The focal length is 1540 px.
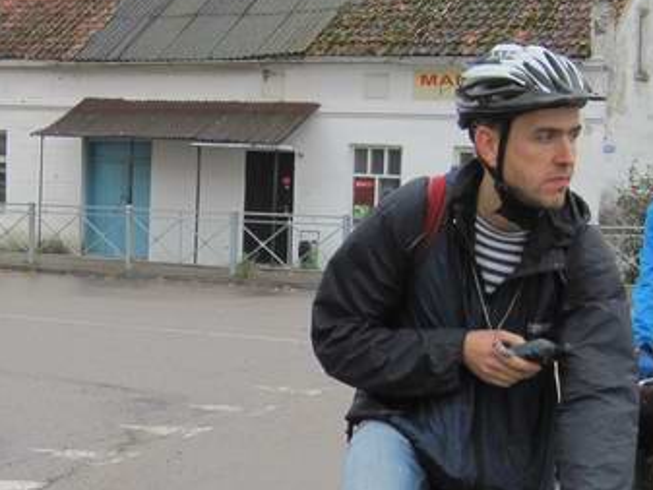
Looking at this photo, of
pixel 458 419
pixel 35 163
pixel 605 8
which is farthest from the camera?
pixel 35 163

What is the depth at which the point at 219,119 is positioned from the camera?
28.5 metres

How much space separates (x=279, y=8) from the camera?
97.8 ft

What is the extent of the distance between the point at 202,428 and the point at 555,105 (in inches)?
290

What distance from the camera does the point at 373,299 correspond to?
3.52 metres

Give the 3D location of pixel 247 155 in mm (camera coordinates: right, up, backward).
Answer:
(-1504, 1684, -29124)

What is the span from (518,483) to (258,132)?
79.8 ft

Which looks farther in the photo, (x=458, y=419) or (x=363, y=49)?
(x=363, y=49)

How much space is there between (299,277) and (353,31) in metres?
5.28

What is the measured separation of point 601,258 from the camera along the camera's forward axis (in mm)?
3542

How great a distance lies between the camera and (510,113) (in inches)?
132

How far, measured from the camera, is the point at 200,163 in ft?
97.2

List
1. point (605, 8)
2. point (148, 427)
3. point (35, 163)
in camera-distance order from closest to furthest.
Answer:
point (148, 427) → point (605, 8) → point (35, 163)

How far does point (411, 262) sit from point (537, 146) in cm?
40

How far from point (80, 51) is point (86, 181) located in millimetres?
2589

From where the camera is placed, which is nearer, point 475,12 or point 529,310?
point 529,310

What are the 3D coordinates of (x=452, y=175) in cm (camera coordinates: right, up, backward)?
(29, 16, -357)

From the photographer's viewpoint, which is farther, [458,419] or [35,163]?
[35,163]

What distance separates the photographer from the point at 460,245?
353 cm

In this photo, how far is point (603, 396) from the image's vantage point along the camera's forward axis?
3.39 metres

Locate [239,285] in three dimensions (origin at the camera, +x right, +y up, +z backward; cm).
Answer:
(-140, -65, -2469)

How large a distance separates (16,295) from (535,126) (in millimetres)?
18070

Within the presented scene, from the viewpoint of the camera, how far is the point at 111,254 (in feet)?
99.4
